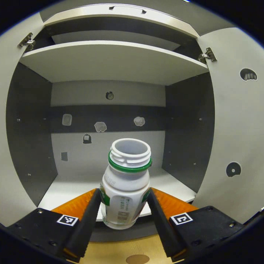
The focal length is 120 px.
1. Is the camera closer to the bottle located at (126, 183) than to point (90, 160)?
yes
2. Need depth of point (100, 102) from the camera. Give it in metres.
0.431
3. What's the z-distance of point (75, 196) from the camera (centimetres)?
28.4
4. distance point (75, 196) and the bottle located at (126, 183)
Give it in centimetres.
31.7
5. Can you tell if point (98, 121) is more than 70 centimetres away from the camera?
no
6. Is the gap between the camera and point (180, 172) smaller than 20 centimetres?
no
